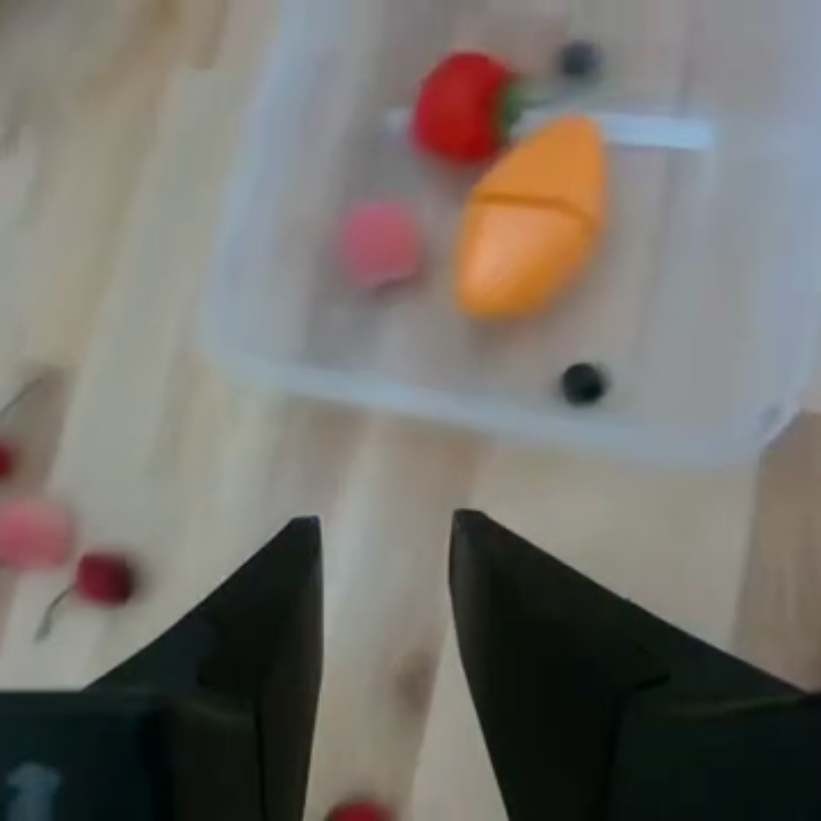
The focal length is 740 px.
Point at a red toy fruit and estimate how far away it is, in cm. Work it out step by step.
Pixel: (466, 115)
Opposite edges: (450, 159), (484, 56)
Apparent size = sqrt((484 - 450)^2 + (159 - 56)^2) = 108 px
Actual size ≈ 3.7 cm
Depth = focal length * actual size / apparent size = 740 * 3.7 / 108 = 25.4 cm
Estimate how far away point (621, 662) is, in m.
0.06
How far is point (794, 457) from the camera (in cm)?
23.4
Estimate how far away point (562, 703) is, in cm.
6.8
